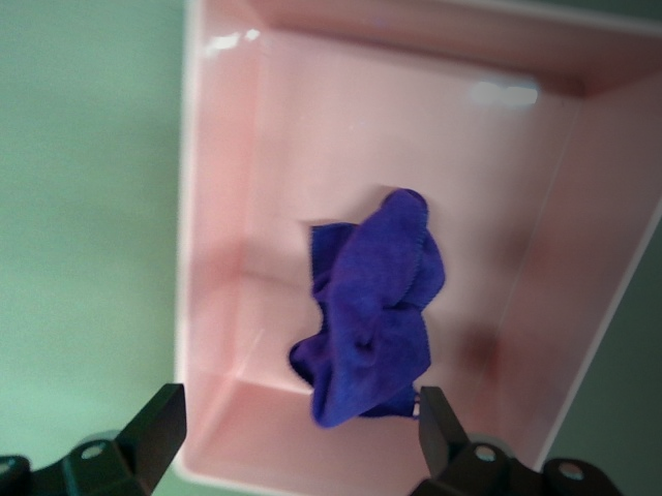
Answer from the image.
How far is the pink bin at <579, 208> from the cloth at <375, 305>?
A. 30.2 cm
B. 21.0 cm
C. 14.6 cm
C. 14.6 cm

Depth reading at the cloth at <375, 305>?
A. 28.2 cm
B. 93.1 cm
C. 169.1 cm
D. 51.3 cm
A. 28.2 cm

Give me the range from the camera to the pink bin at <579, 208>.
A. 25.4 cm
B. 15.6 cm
A. 25.4 cm

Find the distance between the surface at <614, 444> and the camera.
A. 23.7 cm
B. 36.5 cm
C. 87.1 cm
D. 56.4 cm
B. 36.5 cm

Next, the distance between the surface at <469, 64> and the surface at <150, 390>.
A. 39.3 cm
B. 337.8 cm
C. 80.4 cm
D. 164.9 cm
A. 39.3 cm

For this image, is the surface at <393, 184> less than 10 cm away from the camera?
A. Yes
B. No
B. No

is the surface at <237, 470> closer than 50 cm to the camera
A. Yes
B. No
A. Yes

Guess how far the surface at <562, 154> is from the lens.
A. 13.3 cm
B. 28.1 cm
B. 28.1 cm

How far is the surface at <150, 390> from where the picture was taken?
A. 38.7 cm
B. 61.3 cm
A. 38.7 cm

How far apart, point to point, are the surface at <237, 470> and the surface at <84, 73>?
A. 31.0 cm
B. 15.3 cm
A. 31.0 cm

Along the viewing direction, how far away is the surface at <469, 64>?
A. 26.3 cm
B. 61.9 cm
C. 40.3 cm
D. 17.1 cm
A. 26.3 cm

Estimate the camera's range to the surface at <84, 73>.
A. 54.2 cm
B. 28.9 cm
B. 28.9 cm

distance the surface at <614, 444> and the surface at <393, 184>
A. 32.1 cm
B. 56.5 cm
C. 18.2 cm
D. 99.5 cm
A. 32.1 cm

